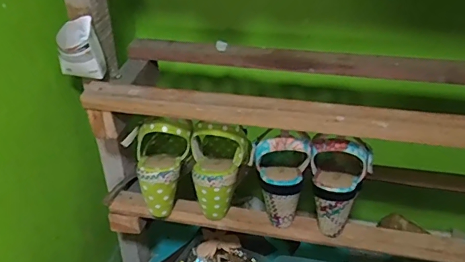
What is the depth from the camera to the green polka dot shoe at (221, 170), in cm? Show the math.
Edges: (219, 123), (219, 220)
Physical size across the view ≈ 14.0 cm
Size in the image = 220 - 123 = 97 px
Focal length ≈ 450 px
Distance = focal length × physical size / size in the image = 450 × 14.0 / 97 = 64.9 cm
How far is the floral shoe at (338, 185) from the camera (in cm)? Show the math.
Edges: (334, 134), (334, 237)
Physical size across the view ≈ 14.0 cm
Size in the image = 237 - 134 = 103 px
Distance = focal length × physical size / size in the image = 450 × 14.0 / 103 = 61.2 cm
